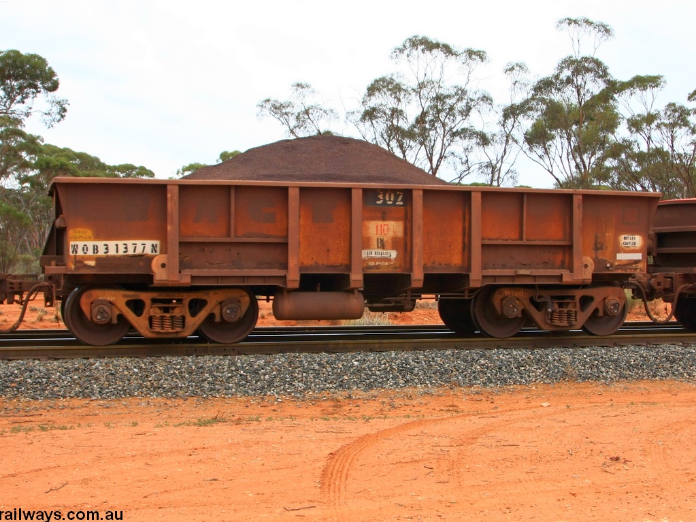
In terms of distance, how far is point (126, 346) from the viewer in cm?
868

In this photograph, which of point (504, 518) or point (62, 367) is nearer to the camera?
point (504, 518)

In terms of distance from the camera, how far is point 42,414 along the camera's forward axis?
21.6ft

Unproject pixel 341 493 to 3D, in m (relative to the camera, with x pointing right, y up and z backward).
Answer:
(-0.04, -1.48, -4.37)

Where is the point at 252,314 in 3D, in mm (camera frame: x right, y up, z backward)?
(-1303, -721, -9315)

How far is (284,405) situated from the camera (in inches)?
282

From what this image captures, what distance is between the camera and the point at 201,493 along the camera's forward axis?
4.27 m

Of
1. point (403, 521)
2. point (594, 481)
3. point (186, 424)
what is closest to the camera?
point (403, 521)

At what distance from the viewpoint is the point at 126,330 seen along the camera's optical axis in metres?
9.09

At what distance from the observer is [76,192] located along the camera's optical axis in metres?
8.59

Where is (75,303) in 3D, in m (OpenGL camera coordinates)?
(-3.55, -0.55, -8.88)

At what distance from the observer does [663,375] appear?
346 inches

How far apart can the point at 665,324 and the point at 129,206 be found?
31.9 ft

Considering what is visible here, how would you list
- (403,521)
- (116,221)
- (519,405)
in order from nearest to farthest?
1. (403,521)
2. (519,405)
3. (116,221)

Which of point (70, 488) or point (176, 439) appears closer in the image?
point (70, 488)

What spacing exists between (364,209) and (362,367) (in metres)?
2.31

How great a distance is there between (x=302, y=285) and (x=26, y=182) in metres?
36.0

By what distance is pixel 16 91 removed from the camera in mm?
26380

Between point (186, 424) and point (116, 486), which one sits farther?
point (186, 424)

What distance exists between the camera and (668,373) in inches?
349

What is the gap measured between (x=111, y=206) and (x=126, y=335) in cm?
270

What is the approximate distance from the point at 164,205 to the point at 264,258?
1.46m

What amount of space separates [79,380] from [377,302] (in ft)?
15.2
